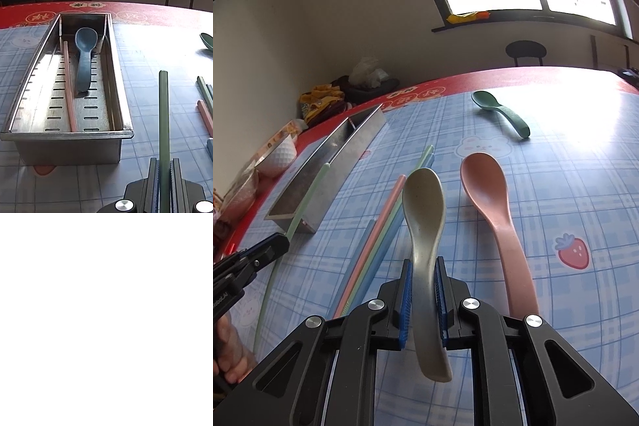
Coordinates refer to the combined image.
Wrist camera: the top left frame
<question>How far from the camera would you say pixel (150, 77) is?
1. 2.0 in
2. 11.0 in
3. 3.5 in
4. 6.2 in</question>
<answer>2.</answer>
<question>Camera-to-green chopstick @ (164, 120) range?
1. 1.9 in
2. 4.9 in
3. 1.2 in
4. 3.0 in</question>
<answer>2.</answer>
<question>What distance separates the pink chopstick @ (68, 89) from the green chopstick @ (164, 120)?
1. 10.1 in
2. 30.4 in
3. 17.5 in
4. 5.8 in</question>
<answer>4.</answer>
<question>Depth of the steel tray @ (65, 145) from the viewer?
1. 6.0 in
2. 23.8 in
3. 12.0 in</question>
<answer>1.</answer>
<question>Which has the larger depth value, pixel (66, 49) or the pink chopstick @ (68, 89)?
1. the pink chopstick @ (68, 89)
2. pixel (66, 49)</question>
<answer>2.</answer>
